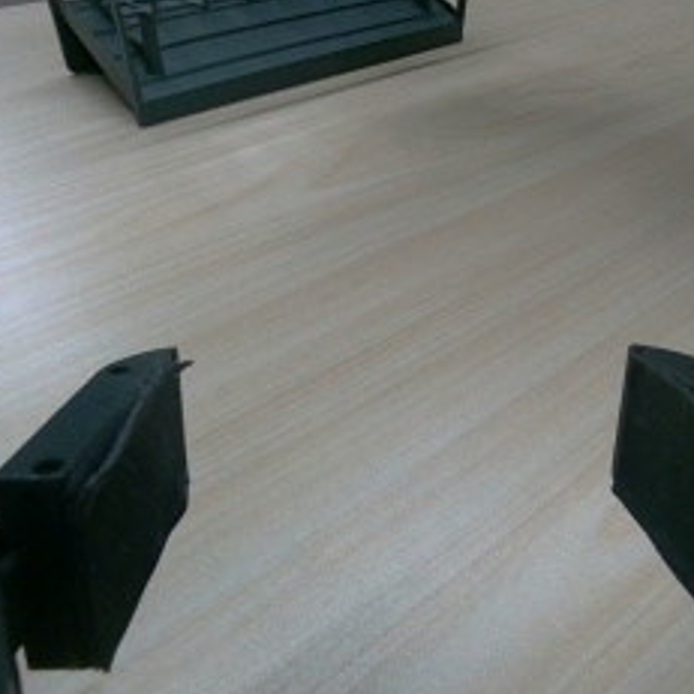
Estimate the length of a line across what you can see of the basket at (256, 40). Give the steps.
True size: about 20.9 cm
Edges: (64, 52), (419, 52)
Apparent size = 419 - 64 = 355 px
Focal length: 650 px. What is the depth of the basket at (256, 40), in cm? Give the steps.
Depth = focal length * true size / apparent size = 650 * 20.9 / 355 = 38.3 cm
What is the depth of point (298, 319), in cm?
21.8
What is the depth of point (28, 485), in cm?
6.4
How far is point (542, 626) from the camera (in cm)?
14.2
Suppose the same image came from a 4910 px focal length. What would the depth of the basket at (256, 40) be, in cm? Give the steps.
Depth = focal length * true size / apparent size = 4910 * 20.9 / 355 = 289.1 cm
